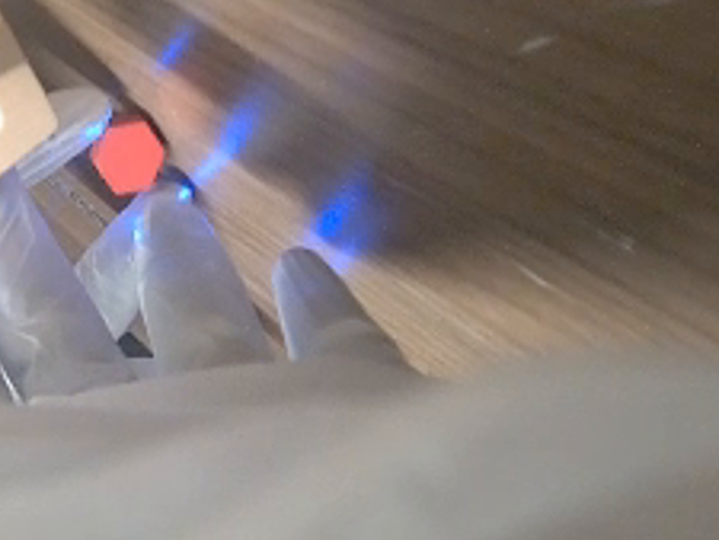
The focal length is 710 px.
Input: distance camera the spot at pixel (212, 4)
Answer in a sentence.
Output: That's 167 millimetres.
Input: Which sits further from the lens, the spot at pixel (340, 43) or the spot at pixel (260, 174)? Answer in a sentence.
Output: My answer is the spot at pixel (260, 174).
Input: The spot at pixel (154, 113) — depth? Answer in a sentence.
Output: The camera is 231 millimetres from the spot at pixel (154, 113).
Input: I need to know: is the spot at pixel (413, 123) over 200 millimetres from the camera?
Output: no
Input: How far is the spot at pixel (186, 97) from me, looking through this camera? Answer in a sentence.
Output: The spot at pixel (186, 97) sits about 207 millimetres away.
